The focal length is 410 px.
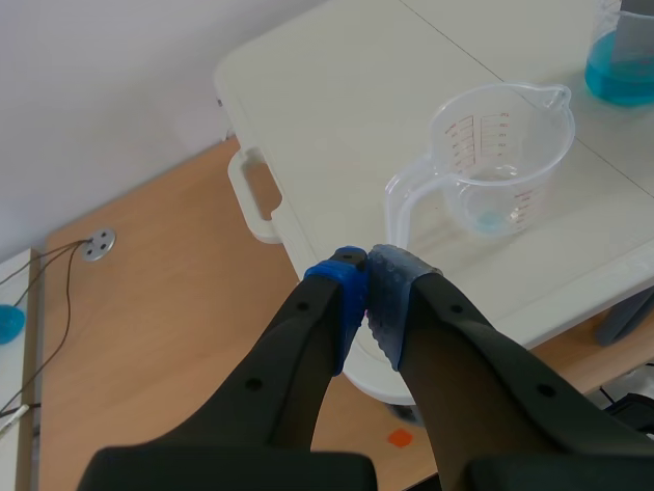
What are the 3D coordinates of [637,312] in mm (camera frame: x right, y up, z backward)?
(299, -65, -385)

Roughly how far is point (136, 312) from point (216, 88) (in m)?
0.378

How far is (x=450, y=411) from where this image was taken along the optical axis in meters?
0.082

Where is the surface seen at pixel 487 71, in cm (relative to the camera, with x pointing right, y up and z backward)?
(16.8, 18.3, -42.7)

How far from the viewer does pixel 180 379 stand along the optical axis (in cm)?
58.0

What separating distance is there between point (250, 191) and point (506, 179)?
0.255 m

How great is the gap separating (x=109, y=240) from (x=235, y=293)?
0.318m

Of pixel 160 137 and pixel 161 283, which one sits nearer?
pixel 161 283

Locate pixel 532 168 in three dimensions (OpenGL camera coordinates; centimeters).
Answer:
(15.8, 5.9, -31.3)

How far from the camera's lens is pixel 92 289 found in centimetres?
71.9

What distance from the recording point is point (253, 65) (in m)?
0.553

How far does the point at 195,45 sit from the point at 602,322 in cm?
72.1

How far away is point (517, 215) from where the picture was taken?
298 millimetres

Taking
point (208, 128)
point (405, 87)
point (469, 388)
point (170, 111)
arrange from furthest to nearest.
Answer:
point (208, 128), point (170, 111), point (405, 87), point (469, 388)

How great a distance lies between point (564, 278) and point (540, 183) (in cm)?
8.0

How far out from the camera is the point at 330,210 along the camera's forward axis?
1.271ft

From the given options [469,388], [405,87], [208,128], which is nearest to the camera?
[469,388]

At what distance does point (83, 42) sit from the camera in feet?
2.064

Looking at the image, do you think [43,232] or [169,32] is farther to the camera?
[43,232]

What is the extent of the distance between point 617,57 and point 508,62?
11.5 centimetres

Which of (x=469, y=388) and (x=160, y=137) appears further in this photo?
(x=160, y=137)

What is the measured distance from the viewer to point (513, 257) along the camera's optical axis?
315mm

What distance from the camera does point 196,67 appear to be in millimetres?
725
